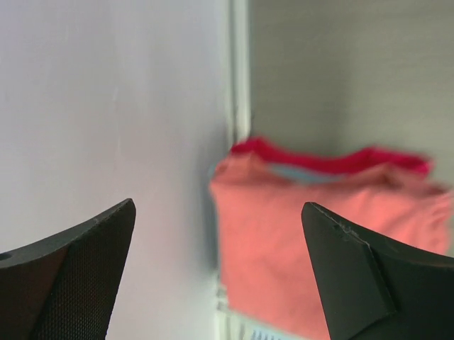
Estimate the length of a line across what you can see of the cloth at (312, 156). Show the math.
Physical size ≈ 23.7 cm
Edges: (230, 150), (432, 167)
Apparent size = √((432 - 230)² + (167 - 150)²) = 203 px
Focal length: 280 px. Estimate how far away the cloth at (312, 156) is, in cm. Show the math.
Distance from the camera = focal length × physical size / apparent size = 280 × 23.7 / 203 = 32.7 cm
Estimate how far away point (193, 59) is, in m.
0.345
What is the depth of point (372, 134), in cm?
31.4
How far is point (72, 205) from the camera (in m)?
0.227
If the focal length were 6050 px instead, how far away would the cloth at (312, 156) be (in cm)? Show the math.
Distance from the camera = focal length × physical size / apparent size = 6050 × 23.7 / 203 = 706.3 cm
